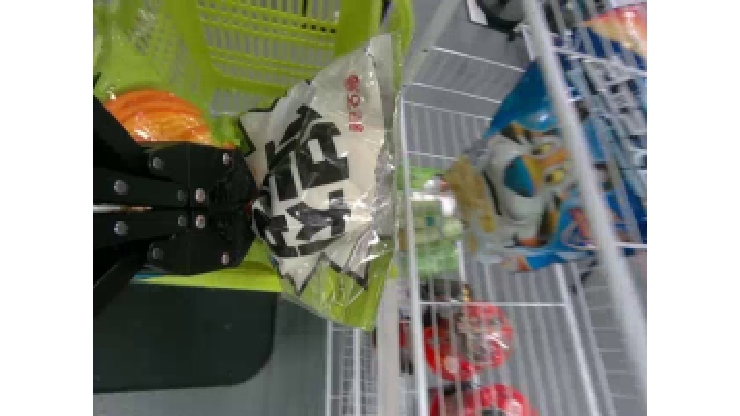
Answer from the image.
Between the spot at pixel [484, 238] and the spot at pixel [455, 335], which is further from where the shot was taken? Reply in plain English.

The spot at pixel [455, 335] is farther.

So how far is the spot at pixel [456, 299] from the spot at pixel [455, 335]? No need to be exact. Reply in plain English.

Estimated: 14 centimetres.

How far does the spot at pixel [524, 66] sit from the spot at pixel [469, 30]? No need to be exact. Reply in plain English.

The distance is about 37 centimetres.

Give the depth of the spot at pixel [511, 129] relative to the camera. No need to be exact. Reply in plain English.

Estimated at 44 centimetres.

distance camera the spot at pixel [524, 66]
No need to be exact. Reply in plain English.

Approximately 190 centimetres.

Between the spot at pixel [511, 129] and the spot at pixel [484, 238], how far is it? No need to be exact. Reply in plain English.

About 15 centimetres.

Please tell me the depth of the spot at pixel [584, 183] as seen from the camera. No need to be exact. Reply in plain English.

Its depth is about 21 centimetres.

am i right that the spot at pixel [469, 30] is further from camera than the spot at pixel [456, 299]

yes

